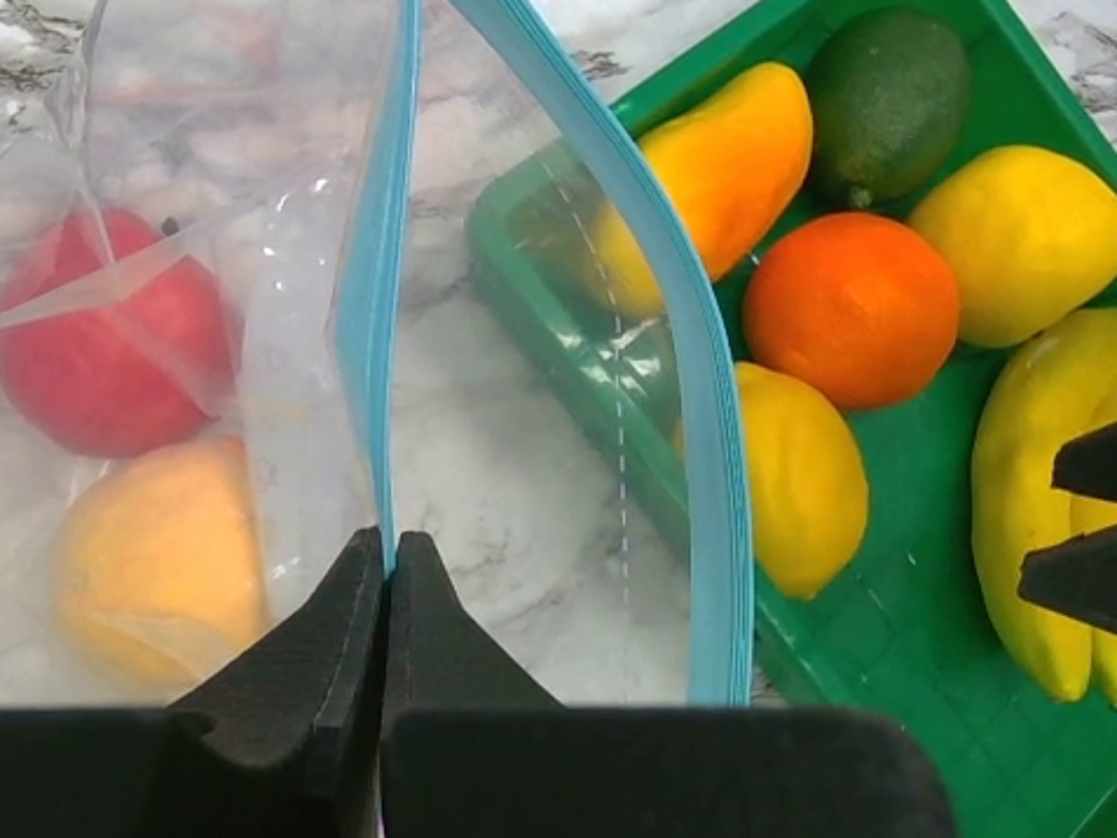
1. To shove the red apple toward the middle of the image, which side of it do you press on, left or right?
left
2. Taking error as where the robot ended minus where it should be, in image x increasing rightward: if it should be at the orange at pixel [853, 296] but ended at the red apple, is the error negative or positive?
negative
